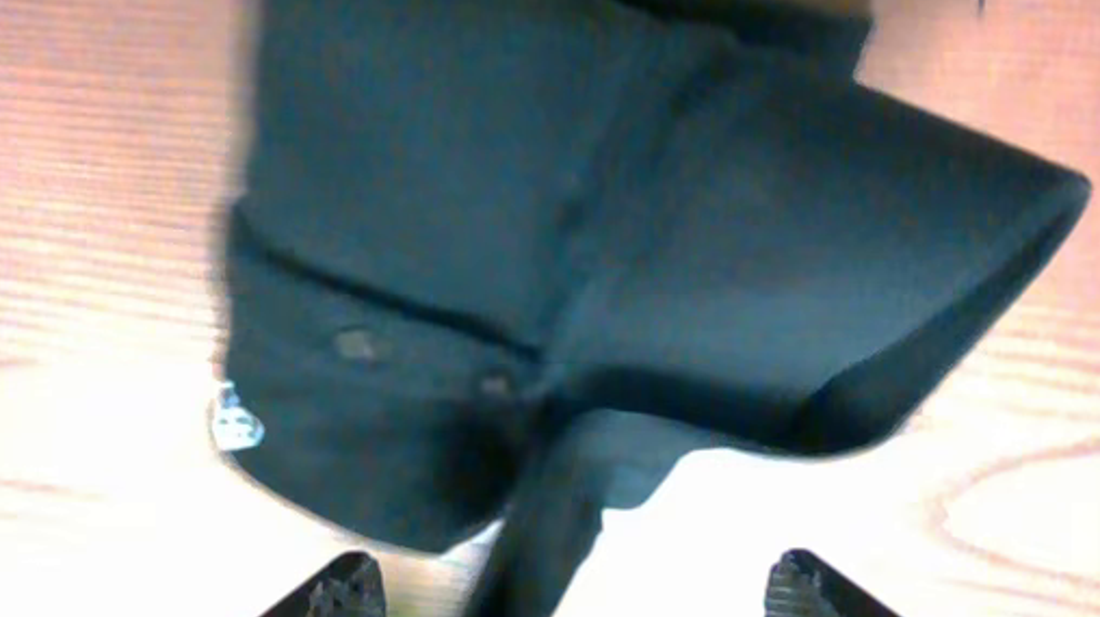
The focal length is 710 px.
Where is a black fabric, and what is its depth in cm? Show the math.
Pixel: (594, 193)
Edge pixels: (224, 250), (1055, 250)
Size in pixels = 1055 - 224 = 831 px
Physical size ≈ 20.7 cm
Depth = focal length * physical size / size in pixels = 710 * 20.7 / 831 = 17.7 cm
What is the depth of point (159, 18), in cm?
22.4
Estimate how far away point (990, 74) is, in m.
0.215
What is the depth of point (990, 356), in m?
0.255
